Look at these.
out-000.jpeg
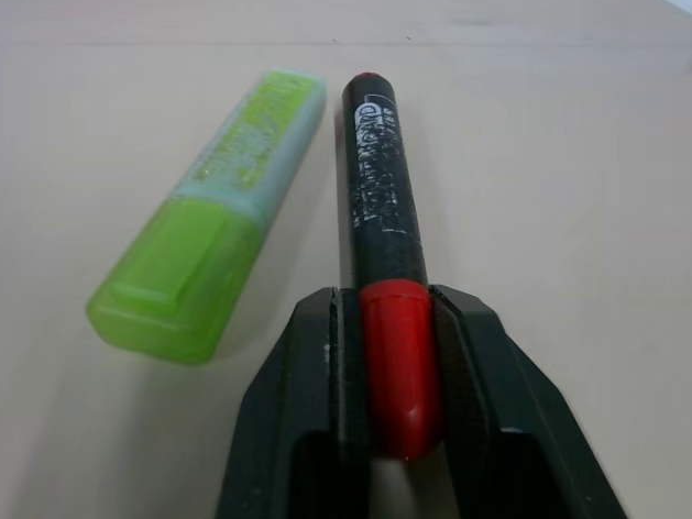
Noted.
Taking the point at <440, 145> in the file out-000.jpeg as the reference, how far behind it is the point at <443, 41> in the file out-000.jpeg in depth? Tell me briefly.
By about 7.0 centimetres.
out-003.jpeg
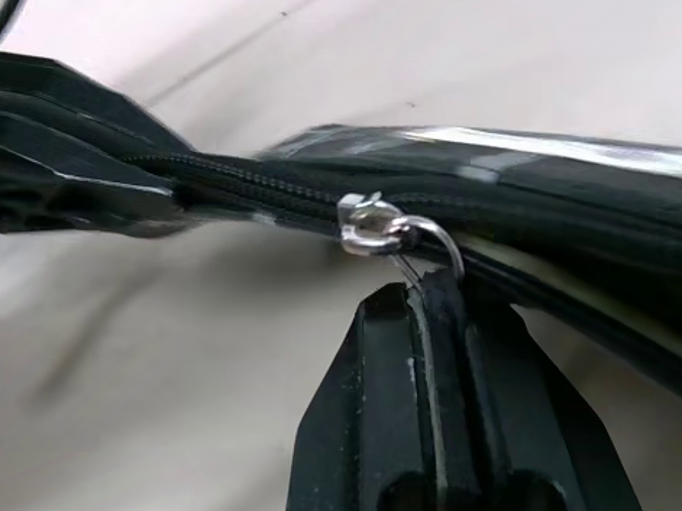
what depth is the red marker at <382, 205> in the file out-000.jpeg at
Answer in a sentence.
The camera is 10.7 centimetres from the red marker at <382, 205> in the file out-000.jpeg.
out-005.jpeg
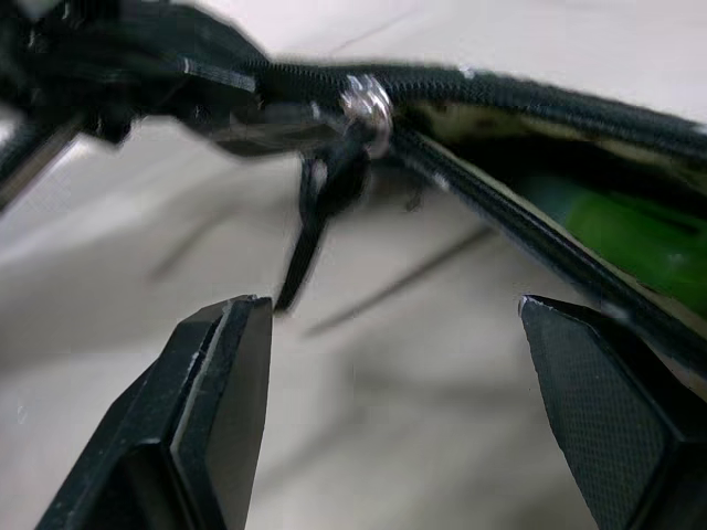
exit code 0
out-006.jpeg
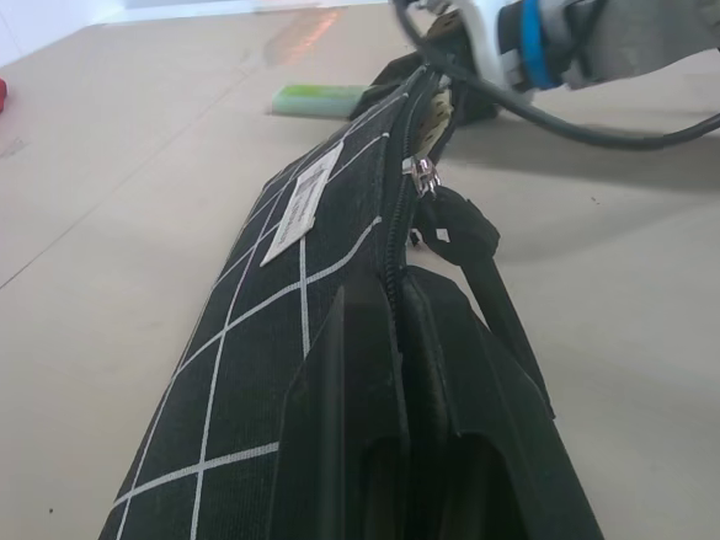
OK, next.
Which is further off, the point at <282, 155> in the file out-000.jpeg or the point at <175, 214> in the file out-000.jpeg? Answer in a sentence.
The point at <282, 155> in the file out-000.jpeg is the farther one.
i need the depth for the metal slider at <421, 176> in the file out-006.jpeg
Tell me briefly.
Close to 13.3 centimetres.
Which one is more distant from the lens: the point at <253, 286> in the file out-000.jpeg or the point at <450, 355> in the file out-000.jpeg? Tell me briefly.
The point at <253, 286> in the file out-000.jpeg.
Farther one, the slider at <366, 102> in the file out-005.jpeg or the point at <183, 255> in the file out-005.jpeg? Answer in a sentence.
The point at <183, 255> in the file out-005.jpeg sits farther back.
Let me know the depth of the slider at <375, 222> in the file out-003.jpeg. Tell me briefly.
Roughly 8.3 centimetres from the viewpoint.
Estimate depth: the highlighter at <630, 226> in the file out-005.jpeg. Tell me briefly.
Approximately 9.3 centimetres.
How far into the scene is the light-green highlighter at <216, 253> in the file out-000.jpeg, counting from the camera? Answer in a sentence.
That's 9.6 centimetres.
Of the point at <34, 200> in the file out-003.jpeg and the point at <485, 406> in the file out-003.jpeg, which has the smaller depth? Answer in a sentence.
The closer one is the point at <485, 406> in the file out-003.jpeg.
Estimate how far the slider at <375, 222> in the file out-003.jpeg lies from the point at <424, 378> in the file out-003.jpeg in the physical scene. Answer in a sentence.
It comes to 2.6 centimetres.
